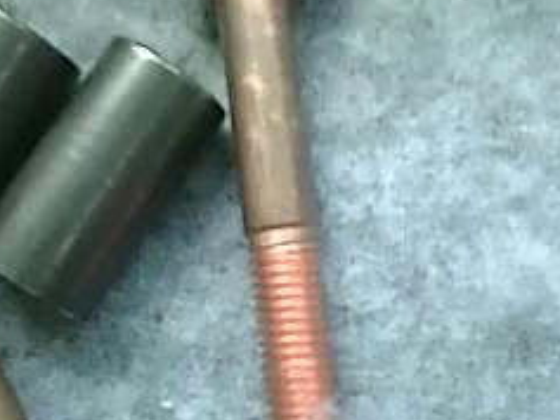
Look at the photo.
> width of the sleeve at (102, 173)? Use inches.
0.7
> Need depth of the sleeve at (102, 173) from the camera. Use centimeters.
13.6
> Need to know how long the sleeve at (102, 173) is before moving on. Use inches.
1.4
